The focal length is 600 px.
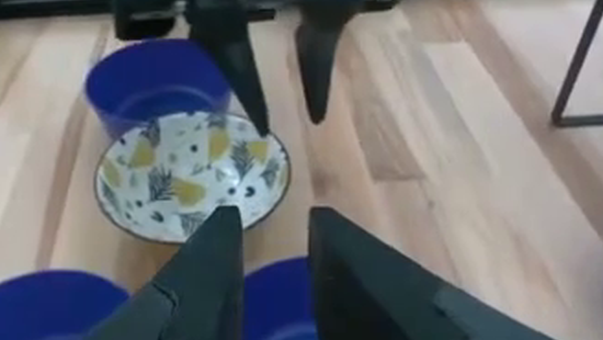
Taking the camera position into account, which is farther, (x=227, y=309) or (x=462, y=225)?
(x=462, y=225)

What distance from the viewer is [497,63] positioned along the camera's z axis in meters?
0.558

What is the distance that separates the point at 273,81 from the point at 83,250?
232mm

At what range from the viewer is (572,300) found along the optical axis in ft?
1.215

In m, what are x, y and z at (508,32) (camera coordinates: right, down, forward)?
(0.197, -0.134, 0.601)

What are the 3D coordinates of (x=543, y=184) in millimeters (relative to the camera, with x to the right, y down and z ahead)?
(165, 9, 443)

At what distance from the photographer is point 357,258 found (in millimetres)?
86

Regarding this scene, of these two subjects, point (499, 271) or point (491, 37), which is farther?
point (491, 37)

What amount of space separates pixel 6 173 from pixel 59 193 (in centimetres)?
5.2

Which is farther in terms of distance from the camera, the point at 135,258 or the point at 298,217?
the point at 298,217

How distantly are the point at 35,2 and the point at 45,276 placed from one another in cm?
41.0

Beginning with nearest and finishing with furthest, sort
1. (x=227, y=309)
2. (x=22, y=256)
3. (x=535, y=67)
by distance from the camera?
1. (x=227, y=309)
2. (x=22, y=256)
3. (x=535, y=67)

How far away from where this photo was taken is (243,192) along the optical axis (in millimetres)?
394

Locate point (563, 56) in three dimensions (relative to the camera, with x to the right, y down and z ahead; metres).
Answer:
(0.234, -0.104, 0.571)

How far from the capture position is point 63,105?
49.3cm

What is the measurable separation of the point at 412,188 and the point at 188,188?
157 mm

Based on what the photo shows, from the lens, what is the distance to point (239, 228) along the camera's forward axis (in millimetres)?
98

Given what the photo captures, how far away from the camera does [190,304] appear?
0.070 m

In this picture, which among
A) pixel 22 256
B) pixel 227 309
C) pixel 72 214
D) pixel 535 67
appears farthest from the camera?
pixel 535 67

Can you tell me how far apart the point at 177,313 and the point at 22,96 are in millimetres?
501

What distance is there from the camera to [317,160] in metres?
0.454

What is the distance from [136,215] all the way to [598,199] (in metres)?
0.308

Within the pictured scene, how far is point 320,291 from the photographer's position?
0.322ft
